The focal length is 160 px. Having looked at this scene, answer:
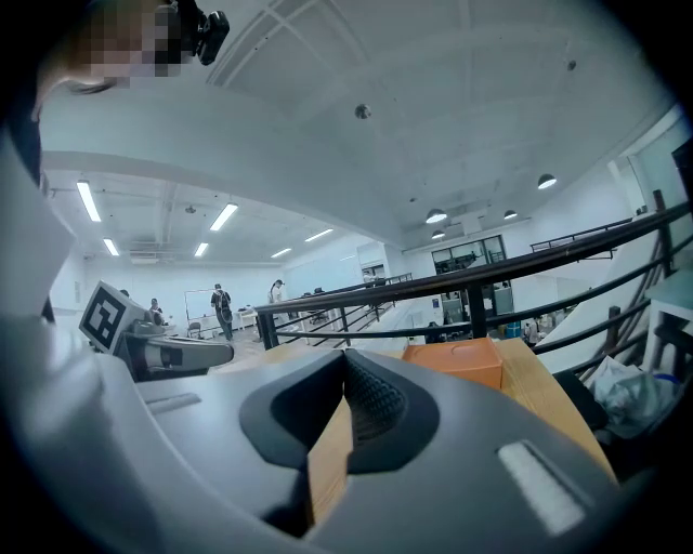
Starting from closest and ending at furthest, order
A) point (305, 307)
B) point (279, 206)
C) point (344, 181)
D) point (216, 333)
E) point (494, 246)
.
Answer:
point (305, 307) < point (279, 206) < point (344, 181) < point (216, 333) < point (494, 246)

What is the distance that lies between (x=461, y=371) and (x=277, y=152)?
2481 mm

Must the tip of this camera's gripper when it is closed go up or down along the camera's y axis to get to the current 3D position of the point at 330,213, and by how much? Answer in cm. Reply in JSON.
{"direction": "up", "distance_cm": 95.6}

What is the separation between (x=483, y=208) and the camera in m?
4.689

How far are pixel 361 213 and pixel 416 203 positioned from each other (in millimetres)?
2390

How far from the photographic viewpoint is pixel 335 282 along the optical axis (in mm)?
5358

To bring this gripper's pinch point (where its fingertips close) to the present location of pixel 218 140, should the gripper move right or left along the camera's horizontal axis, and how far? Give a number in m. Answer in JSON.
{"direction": "left", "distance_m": 1.222}

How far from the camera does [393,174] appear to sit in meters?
3.419

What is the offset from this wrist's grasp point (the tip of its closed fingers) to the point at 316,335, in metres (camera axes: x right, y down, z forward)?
(-0.189, 0.378, 0.910)

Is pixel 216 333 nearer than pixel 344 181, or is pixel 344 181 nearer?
pixel 344 181

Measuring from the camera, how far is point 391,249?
18.937 ft

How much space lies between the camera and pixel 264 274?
5.701 m

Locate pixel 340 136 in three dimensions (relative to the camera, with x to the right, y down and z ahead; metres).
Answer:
(-0.106, -2.282, 2.341)

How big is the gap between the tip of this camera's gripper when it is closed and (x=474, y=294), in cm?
70.0

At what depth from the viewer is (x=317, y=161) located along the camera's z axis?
7.677 feet

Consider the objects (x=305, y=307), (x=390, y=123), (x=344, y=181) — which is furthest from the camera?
(x=344, y=181)

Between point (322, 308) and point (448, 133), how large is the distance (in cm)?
376.1

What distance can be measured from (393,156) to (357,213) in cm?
142.3

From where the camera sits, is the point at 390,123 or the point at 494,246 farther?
the point at 494,246

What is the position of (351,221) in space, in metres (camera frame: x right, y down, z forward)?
(0.087, -0.933, 3.038)

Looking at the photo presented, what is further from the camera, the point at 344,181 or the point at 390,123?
the point at 344,181

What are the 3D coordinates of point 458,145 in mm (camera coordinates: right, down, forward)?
(2333, -2606, 2518)

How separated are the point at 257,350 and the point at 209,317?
2541 millimetres

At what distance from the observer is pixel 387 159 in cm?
296.6

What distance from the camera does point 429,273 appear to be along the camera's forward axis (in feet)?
21.549

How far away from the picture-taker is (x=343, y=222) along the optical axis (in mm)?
2898

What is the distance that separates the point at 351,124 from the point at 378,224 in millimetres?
2486
